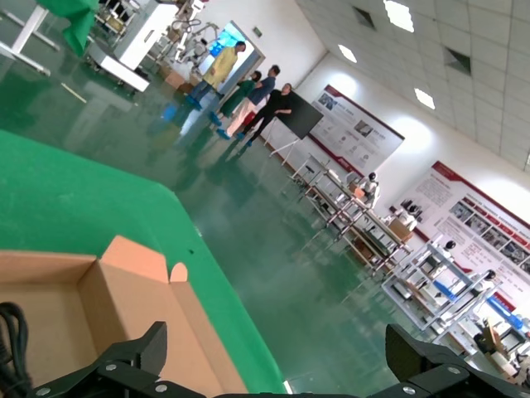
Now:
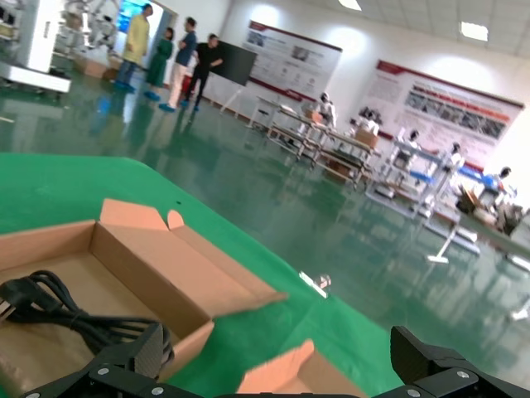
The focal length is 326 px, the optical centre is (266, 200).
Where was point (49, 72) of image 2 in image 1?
[135, 70]
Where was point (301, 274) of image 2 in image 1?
[285, 384]
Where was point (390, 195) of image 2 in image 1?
[406, 296]
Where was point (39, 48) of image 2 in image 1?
[135, 48]
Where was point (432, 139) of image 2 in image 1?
[468, 256]
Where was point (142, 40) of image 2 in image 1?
[226, 69]
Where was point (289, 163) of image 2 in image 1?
[316, 226]
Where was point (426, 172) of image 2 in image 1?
[452, 288]
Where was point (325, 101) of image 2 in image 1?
[371, 180]
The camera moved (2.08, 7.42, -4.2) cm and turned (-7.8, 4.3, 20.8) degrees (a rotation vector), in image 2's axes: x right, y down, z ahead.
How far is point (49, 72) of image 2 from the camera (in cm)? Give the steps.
In image 1: (135, 70)
Lens distortion: small
With the camera's turn undone = (135, 70) rotated by (7.8, -4.3, -20.8) degrees = (47, 77)
Parallax in y = 77 - 72 = 5 px, too small to triangulate
Depth ≈ 363.6 cm
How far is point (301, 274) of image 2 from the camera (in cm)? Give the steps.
In image 1: (285, 384)
Lens distortion: small
With the camera's turn undone = (285, 384) rotated by (7.8, -4.3, -20.8) degrees = (313, 316)
Parallax in y = 316 - 274 = 42 px
Pixels from centre = 316 - 200 = 116 px
Depth = (focal length × move down - pixels from centre × move ahead) / parallax = (326 × 7.42 - 116 × (-4.2)) / 42 = (2418.92 - (-487.2)) / 42 = 2906.12 / 42 = 69.2 cm
